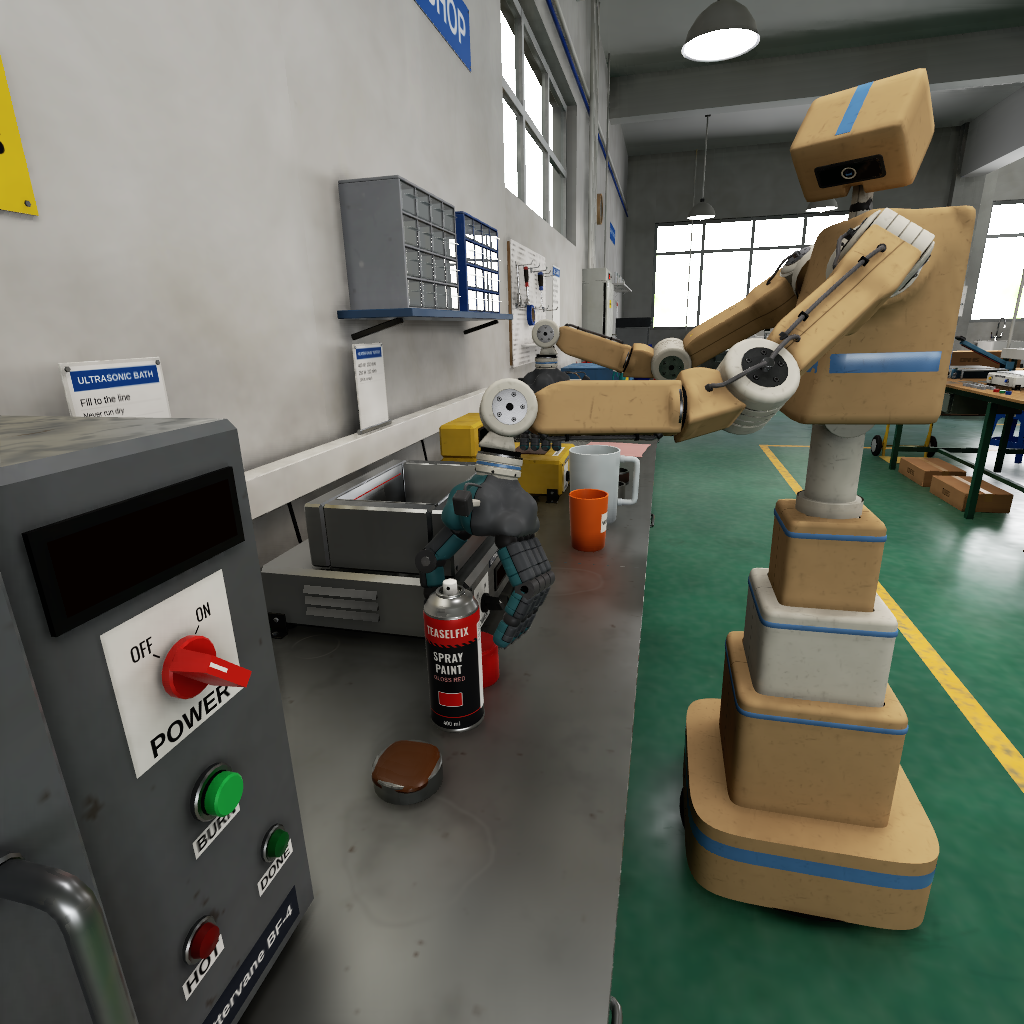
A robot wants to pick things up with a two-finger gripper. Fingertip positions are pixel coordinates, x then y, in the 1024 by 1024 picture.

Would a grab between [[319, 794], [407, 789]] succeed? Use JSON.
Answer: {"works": false, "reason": "finger_hits_object"}

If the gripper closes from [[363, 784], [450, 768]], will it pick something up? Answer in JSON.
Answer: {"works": true}

